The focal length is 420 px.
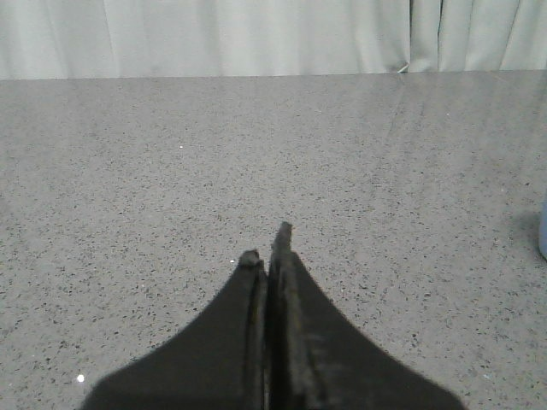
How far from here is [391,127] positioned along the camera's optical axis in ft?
1.891

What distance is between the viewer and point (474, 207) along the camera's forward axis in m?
0.415

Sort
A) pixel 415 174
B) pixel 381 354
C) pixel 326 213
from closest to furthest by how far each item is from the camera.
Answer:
pixel 381 354 < pixel 326 213 < pixel 415 174

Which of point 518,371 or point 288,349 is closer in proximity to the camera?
point 288,349

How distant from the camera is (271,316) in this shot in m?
0.105

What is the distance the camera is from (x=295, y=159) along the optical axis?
1.641 feet

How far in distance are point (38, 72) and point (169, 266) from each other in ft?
1.896

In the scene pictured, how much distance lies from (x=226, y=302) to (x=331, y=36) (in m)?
0.723

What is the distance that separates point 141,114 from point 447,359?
510 mm

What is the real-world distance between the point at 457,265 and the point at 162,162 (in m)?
0.332

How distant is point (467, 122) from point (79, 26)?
63.0 centimetres

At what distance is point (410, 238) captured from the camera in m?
0.375

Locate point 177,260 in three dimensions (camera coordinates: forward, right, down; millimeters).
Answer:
(352, -81, 62)

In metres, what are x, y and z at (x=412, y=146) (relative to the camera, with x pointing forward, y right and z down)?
(0.527, 0.173, -0.050)

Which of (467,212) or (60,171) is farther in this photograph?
(60,171)

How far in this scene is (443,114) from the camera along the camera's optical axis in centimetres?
61.0

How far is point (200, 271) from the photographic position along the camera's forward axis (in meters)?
0.341

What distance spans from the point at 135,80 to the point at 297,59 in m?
0.289

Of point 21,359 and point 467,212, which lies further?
point 467,212

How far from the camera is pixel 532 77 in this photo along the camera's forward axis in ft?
2.472

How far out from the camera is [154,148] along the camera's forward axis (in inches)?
20.63

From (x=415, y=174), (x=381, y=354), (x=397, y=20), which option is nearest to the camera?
(x=381, y=354)

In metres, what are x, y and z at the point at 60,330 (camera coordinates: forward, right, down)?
(0.292, -0.148, 0.100)
